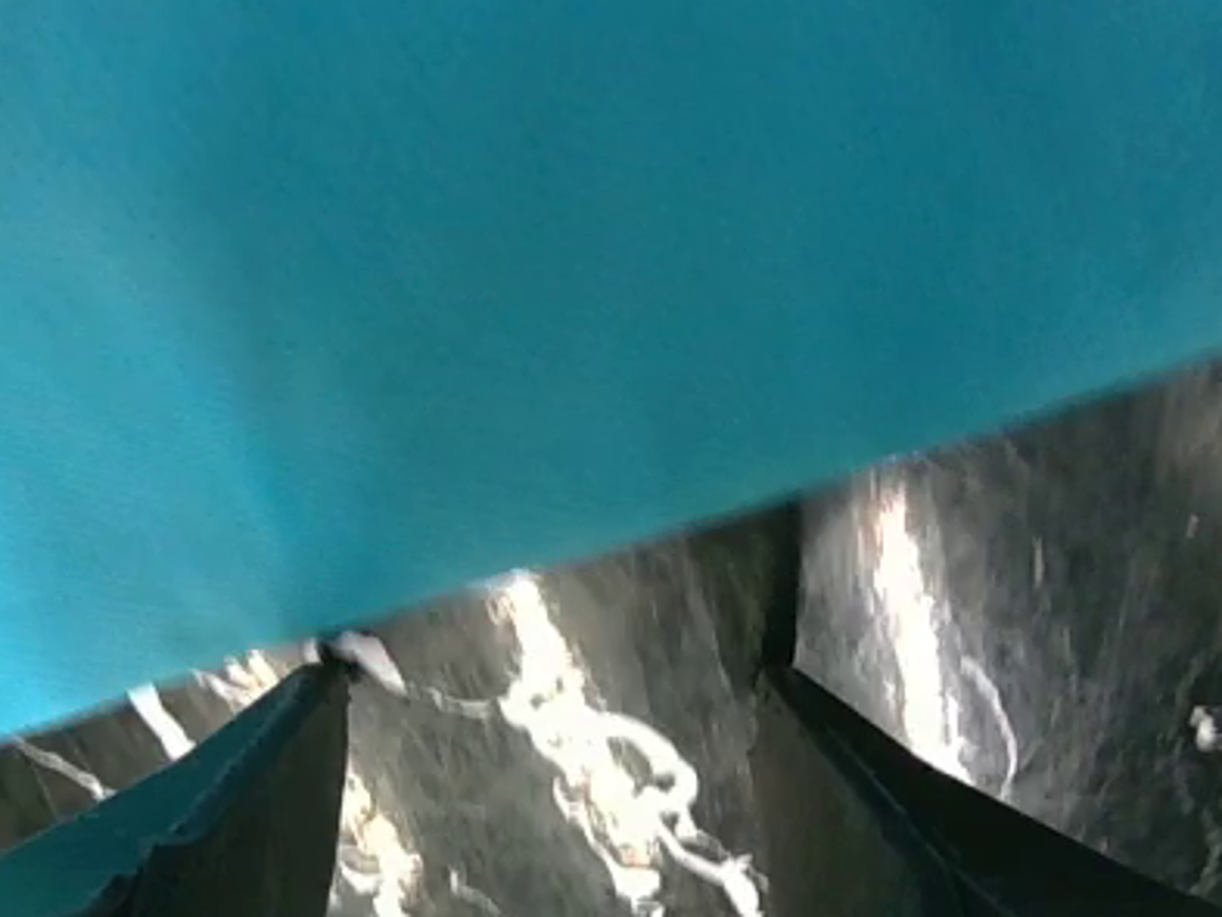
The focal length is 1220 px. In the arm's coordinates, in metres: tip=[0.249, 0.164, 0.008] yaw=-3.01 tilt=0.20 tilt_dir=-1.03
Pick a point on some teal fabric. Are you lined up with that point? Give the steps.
Teal fabric: at (150, 228)
Going straight down, the gripper lands at: (547, 679)
Offset right in the image ≈ -0.033 m
Offset up in the image ≈ 0.063 m
Image right, in the arm's axes = (cos(yaw), sin(yaw)) = (cos(-3.01), sin(-3.01)) = (-0.991, -0.131)
Image up, in the arm's axes = (-sin(yaw), cos(yaw)) = (0.131, -0.991)
Move = offset right · image right + offset up · image up = -0.033 · (-0.991, -0.131) + 0.063 · (0.131, -0.991) = (0.041, -0.058) m
Target = tip + move = (0.249, 0.164) + (0.041, -0.058) = (0.290, 0.106) m
Distance to move = √(0.041² + (-0.058)²) = 0.071 m
Lined up (within 0.02 m)? 0.071 ≥ 0.02, so no
